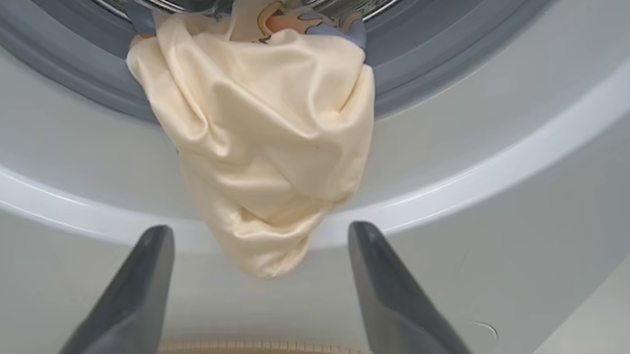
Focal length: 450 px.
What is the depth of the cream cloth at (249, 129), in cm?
18.1
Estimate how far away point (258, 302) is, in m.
0.30
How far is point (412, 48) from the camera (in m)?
0.20
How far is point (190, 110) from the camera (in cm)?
16.9
